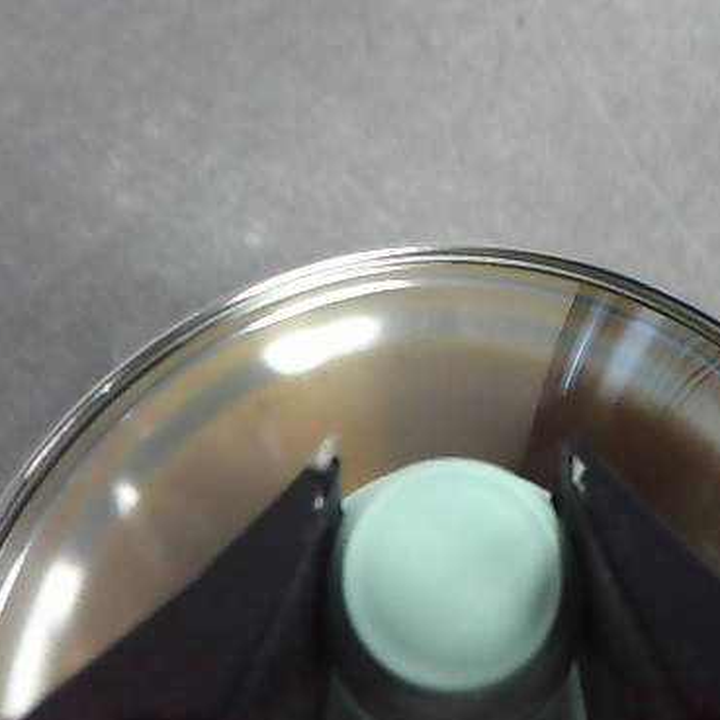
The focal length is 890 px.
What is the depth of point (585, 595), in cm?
10.3
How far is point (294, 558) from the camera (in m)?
0.092
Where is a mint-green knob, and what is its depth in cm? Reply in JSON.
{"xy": [450, 560], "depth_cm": 9.8}
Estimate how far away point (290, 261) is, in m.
0.371
